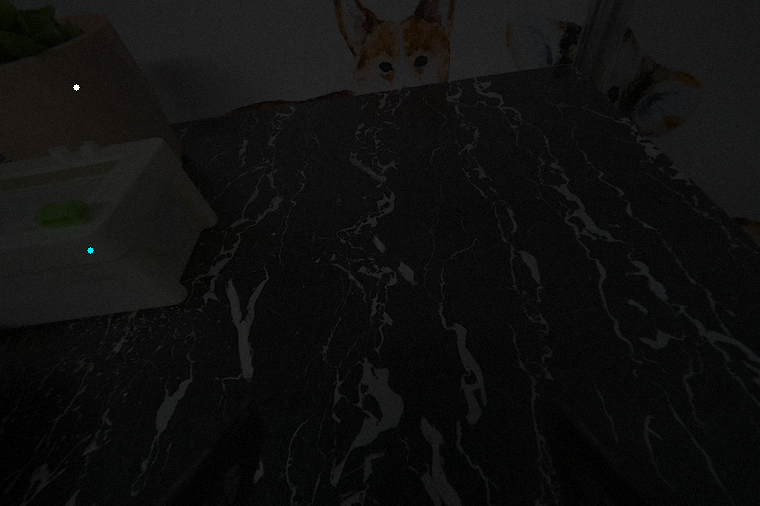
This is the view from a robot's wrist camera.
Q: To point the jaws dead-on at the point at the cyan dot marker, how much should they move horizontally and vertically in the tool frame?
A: Left: 0.177 m, up: 0.014 m
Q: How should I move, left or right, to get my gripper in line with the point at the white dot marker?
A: Left
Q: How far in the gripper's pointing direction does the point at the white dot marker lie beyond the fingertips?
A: 0.190 m
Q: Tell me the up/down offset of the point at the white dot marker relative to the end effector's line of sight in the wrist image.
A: Up: 0.092 m
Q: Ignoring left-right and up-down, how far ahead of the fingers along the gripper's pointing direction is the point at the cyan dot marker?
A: 0.082 m
